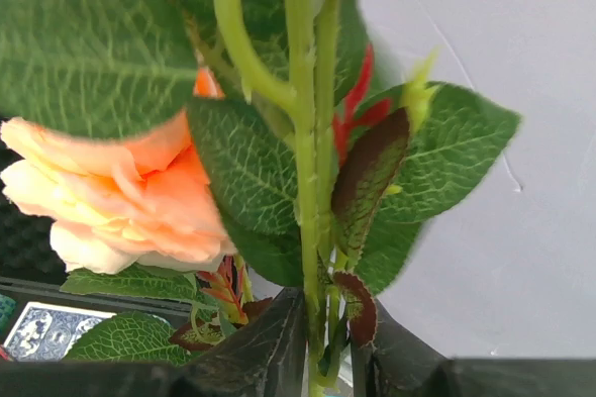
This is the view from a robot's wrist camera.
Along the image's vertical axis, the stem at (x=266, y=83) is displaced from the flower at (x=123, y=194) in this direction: up.
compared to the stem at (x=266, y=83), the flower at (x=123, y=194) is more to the left in this shot.
